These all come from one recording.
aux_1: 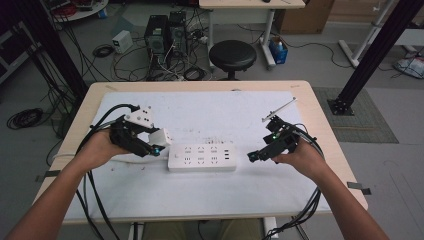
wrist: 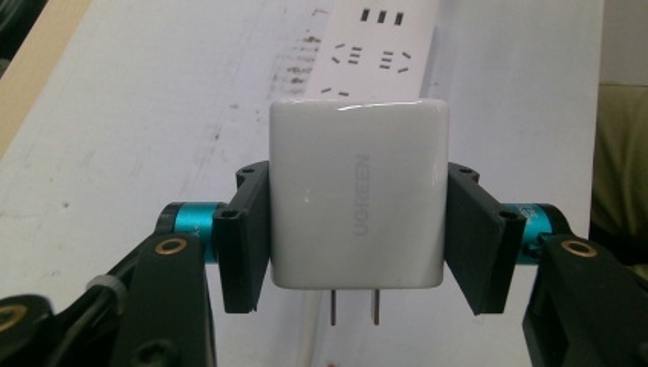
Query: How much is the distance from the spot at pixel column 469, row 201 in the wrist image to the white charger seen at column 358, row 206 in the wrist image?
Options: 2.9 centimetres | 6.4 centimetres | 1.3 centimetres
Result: 2.9 centimetres
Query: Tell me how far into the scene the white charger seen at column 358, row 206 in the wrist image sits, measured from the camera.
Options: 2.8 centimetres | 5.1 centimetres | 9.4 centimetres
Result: 9.4 centimetres
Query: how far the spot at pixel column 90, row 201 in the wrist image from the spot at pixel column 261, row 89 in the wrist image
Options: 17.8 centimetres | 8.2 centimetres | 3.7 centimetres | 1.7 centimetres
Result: 17.8 centimetres
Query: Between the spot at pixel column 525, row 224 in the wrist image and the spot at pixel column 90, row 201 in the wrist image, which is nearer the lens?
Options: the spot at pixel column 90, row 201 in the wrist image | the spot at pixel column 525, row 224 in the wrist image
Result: the spot at pixel column 525, row 224 in the wrist image
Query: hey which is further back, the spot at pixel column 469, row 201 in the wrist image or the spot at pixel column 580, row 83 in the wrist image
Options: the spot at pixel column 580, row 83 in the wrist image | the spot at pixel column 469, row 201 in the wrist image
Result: the spot at pixel column 580, row 83 in the wrist image
